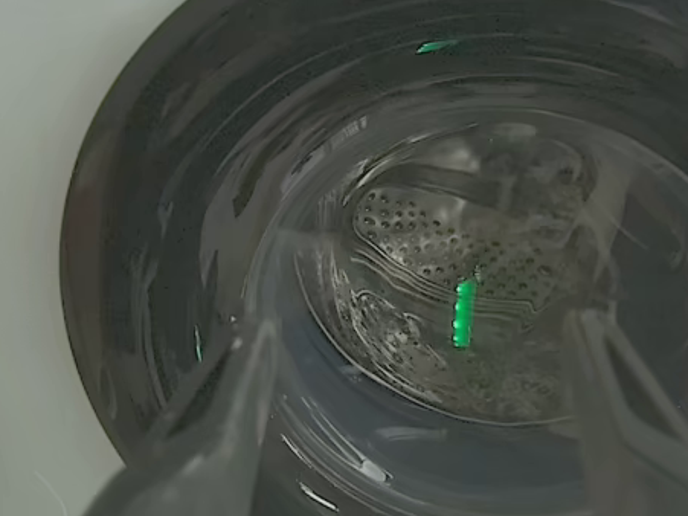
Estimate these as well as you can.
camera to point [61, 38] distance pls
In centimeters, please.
The camera is 42.0cm from point [61, 38].
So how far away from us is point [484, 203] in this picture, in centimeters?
Depth: 45.5cm.
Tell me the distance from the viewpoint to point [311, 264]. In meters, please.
That's 0.498m.
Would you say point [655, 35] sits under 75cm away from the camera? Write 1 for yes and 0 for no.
1
